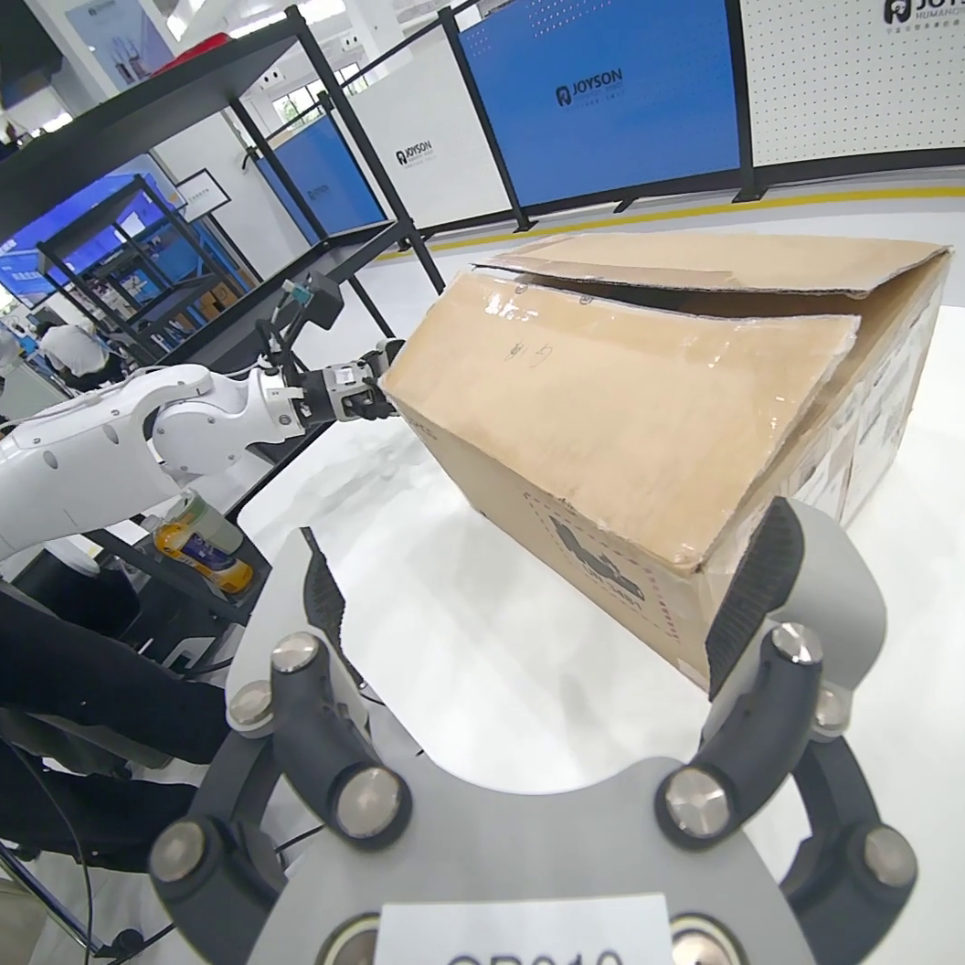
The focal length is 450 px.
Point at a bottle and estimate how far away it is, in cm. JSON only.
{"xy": [175, 541], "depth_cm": 77.0}
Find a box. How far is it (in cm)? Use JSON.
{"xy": [622, 400], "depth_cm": 21.6}
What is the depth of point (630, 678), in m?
0.306
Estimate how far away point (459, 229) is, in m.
3.281
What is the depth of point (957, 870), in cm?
19.2
